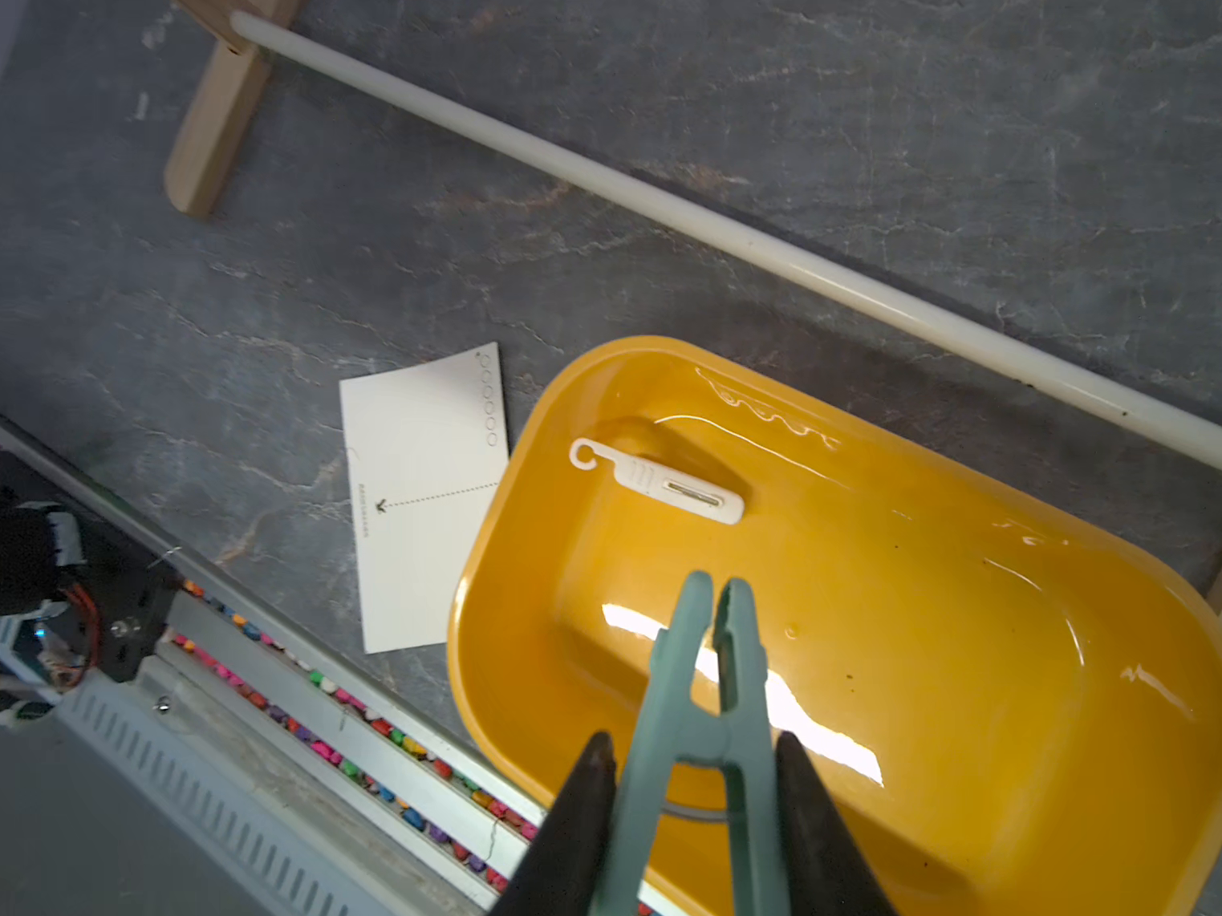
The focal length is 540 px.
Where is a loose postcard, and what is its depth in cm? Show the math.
Pixel: (420, 500)
Edges: (418, 365), (445, 643)
Size in the image = √((445 - 418)² + (643 - 365)²) = 279 px
True size ≈ 14.0 cm
Depth = focal length · true size / size in the image = 540 · 14.0 / 279 = 27.1 cm
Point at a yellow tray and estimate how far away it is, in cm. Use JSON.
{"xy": [453, 644], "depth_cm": 20.5}
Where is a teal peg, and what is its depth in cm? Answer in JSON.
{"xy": [674, 664], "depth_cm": 9.3}
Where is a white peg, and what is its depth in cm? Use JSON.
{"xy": [663, 485], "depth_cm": 23.4}
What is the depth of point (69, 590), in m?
0.327
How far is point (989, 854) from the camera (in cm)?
21.6
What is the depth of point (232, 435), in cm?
32.8
